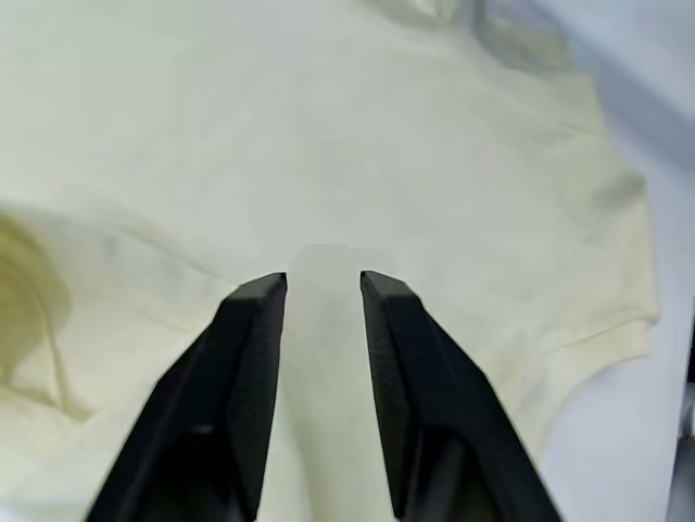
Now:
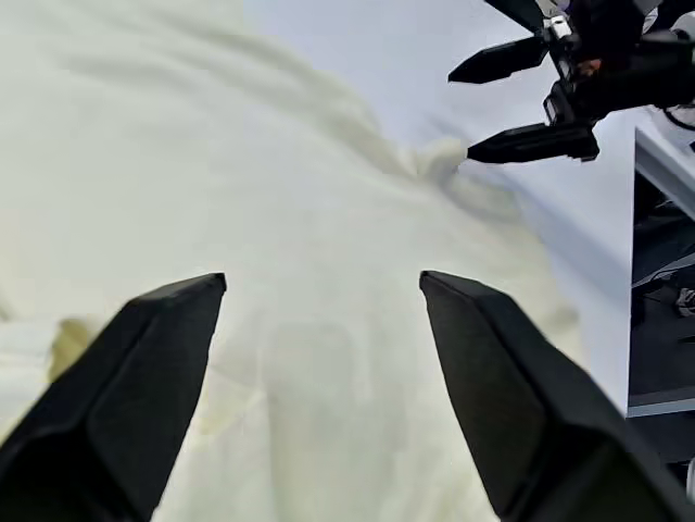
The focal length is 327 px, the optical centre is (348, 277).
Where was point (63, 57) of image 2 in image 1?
out of view
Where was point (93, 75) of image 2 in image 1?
out of view
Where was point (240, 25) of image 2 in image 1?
out of view
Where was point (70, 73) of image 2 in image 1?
out of view
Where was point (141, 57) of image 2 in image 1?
out of view
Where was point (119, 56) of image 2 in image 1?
out of view
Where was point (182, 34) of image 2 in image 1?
out of view
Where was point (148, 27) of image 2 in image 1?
out of view
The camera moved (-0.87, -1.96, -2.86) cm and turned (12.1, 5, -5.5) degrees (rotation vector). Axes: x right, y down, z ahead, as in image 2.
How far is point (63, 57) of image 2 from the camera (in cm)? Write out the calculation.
Same point in image 1: out of view, so can't triangulate
Depth by eye: about 20.8 cm
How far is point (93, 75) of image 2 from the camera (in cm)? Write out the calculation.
Same point in image 1: out of view, so can't triangulate
Depth by eye: about 21.0 cm
